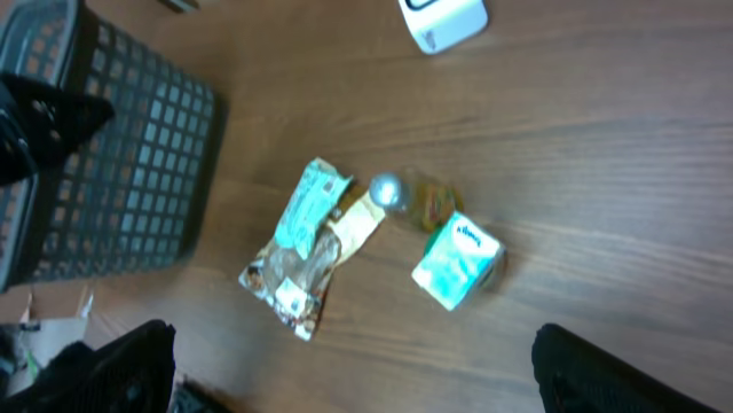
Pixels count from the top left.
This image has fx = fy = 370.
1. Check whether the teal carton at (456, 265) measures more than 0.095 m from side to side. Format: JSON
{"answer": false}
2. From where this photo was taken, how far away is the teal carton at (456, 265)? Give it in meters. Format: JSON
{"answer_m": 0.332}
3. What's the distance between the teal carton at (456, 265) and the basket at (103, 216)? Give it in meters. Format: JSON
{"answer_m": 0.509}
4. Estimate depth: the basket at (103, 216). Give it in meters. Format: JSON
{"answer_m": 0.539}
